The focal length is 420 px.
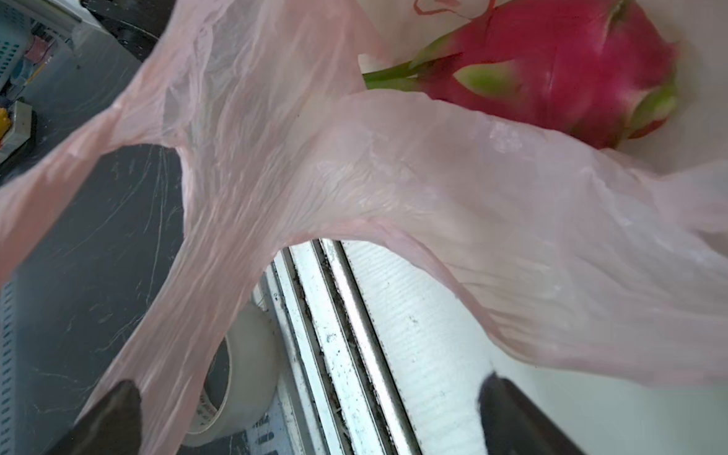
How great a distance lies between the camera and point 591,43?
0.698 ft

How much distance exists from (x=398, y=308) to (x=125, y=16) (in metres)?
0.29

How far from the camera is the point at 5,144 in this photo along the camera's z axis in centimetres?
55.9

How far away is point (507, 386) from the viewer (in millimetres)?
91

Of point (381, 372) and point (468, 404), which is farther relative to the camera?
point (381, 372)

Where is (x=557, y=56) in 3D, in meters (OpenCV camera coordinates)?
(0.098, -0.084, 0.220)

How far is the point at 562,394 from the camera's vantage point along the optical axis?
267mm

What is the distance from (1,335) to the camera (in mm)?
528

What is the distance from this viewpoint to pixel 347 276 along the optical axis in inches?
13.13

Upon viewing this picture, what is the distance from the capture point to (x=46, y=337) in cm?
48.2

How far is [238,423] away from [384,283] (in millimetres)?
147

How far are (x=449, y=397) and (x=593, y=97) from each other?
187 millimetres

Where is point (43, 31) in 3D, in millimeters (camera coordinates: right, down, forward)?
(-568, -322, 635)

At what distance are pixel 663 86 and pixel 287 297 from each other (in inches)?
10.87

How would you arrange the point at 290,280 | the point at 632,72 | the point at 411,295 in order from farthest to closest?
the point at 290,280
the point at 411,295
the point at 632,72

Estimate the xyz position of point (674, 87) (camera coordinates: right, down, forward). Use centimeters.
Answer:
(16.0, -7.1, 23.2)

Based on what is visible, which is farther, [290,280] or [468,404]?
[290,280]

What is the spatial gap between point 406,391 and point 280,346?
10.5 cm

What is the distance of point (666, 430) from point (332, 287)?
0.675 feet

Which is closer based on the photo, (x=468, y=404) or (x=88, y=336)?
(x=468, y=404)

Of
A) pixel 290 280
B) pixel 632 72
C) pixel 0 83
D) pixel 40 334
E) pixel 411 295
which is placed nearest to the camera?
pixel 632 72

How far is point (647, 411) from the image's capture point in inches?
9.90

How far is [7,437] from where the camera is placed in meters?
0.48
